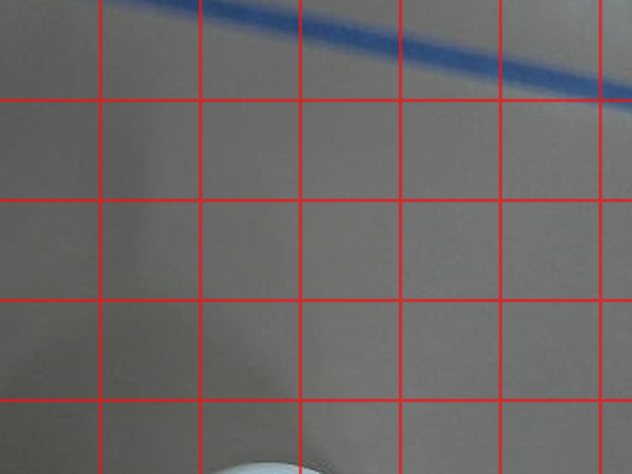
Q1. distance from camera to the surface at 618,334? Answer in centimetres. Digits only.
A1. 33.7

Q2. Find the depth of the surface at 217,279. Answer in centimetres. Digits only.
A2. 32.0

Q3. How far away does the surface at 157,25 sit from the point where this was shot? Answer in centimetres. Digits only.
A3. 32.3

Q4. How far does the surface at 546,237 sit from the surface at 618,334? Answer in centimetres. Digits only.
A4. 4.5

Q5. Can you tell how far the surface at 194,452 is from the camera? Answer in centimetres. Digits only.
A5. 31.4

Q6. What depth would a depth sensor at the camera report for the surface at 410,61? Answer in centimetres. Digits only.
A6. 33.4

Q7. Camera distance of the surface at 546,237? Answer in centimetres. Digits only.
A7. 33.6

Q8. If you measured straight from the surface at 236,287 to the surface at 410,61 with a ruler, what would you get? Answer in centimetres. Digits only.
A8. 10.6

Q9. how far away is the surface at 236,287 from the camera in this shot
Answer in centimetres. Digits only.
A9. 32.0

